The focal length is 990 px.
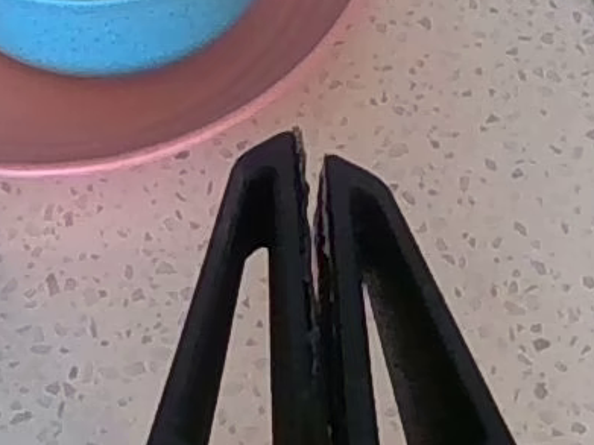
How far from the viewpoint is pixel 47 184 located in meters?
0.287

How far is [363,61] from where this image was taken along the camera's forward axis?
305 mm

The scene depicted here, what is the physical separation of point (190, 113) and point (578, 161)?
115mm

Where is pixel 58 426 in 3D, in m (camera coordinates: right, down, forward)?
(-0.064, 0.055, 0.260)

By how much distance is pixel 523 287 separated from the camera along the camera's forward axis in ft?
0.924

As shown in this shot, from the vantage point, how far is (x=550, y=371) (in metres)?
0.273

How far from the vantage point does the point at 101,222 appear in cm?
28.4

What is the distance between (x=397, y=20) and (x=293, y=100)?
4.4 cm

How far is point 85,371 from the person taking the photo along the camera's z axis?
267 mm

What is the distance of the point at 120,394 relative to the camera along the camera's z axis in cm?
26.5

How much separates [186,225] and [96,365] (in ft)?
0.158

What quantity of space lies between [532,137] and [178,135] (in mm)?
107

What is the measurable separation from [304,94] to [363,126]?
0.067 ft

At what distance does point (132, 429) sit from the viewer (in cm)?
26.2

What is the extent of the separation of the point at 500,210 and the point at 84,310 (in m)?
0.122

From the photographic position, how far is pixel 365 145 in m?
0.294

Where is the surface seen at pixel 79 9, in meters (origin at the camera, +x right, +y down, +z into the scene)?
(-0.054, -0.053, 0.241)

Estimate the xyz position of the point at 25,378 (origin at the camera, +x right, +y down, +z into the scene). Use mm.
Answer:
(-75, 43, 265)
